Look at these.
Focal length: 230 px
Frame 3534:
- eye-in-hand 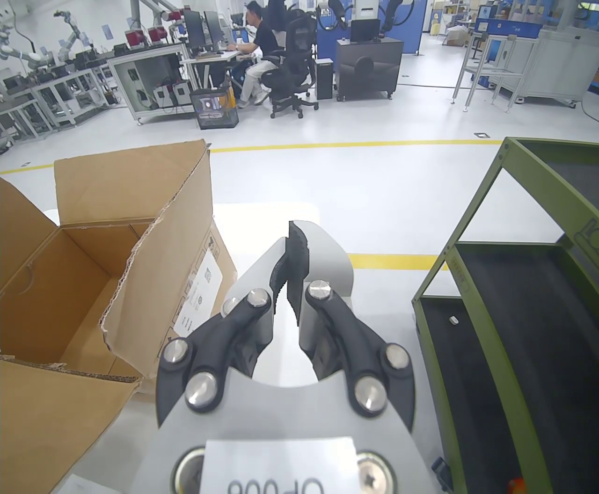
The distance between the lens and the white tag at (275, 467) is 0.05 m.
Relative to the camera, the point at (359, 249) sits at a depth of 1.23 m.
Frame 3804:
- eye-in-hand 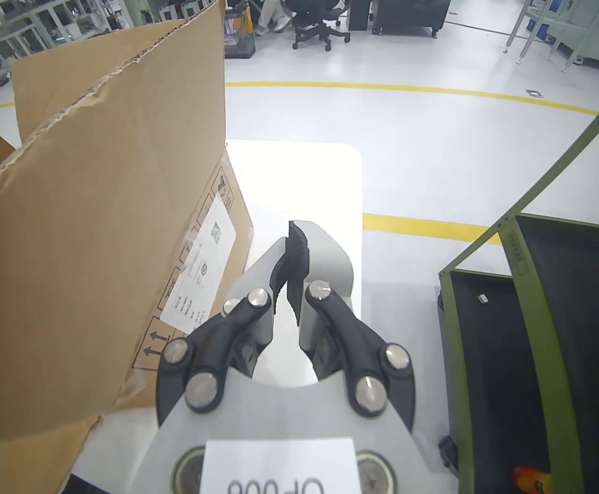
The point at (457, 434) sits 0.59 m from the camera.
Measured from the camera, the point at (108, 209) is 0.09 m away.
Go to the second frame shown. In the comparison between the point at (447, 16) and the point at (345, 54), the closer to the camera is the point at (345, 54).
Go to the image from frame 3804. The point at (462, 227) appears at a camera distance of 1.05 m.
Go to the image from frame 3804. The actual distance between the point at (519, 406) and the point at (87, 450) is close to 1.02 m.
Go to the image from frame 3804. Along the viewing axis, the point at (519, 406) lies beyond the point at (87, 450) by 0.35 m.
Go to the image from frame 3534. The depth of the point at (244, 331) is 0.08 m.
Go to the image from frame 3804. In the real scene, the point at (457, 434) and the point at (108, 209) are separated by 0.95 m, point to point.
